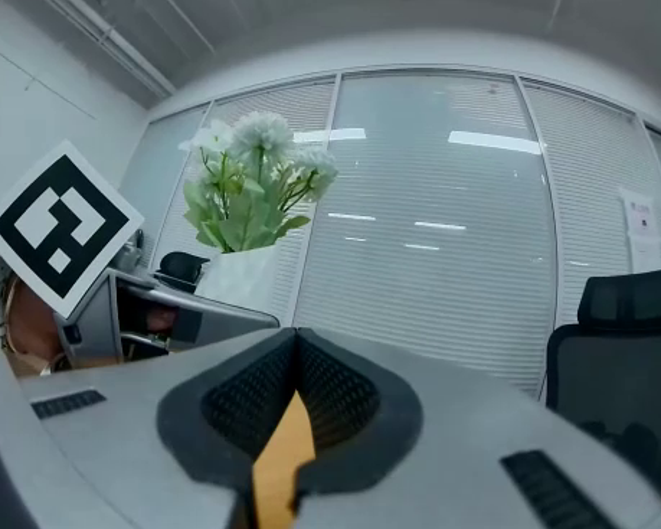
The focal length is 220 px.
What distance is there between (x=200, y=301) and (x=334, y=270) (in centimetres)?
80.2

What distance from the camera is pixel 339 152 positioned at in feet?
3.191

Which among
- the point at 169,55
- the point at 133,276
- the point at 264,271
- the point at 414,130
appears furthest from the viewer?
the point at 169,55

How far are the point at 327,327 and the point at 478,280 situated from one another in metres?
0.610

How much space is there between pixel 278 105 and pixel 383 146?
2.486 feet

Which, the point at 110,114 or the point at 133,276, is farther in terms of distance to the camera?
the point at 110,114

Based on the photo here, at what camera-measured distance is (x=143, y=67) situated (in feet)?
3.484

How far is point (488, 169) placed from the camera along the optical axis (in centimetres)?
79.1

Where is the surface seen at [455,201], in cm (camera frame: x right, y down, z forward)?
(52.1, -24.1, 81.8)

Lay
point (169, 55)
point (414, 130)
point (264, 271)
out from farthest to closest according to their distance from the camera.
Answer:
point (169, 55) → point (414, 130) → point (264, 271)

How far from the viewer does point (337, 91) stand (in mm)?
1012

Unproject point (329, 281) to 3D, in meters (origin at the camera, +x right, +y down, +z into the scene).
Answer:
(-0.005, 0.072, 0.912)

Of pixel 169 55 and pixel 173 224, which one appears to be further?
pixel 169 55

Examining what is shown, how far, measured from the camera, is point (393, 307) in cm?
83.7

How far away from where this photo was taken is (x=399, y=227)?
0.866 metres

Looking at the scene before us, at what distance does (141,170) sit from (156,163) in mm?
230

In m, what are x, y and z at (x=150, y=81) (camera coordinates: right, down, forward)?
(-1.810, -1.805, 1.253)

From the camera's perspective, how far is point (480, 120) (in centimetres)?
81.4

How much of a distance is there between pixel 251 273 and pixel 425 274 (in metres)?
0.784

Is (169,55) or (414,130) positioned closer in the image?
(414,130)

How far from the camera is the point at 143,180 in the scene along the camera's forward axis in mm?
1364

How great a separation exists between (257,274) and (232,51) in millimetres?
2575

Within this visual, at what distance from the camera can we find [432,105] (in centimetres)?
87.9
